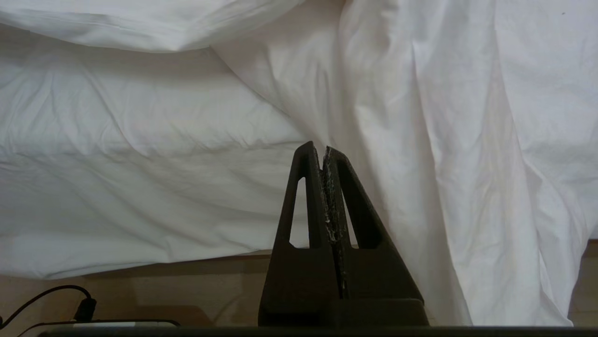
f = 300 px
Q1. For this image, determine the depth of the point at (259,218). (in metres) Tell me briefly.
A1. 0.433 m.

Q2. Is the point at (27,216) in front of the point at (68,99), as seen from the camera?
A2. No.

Q3. Which is nearer in depth, the point at (220,227) or the point at (313,54)? Tell me briefly.
A3. The point at (313,54), it seems.

Q4. please estimate depth for the point at (274,215)
(in metres) Tell me briefly.
A4. The depth is 0.423 m.

Q5. please estimate depth for the point at (233,188)
(in metres) Tell me briefly.
A5. Approximately 0.382 m.

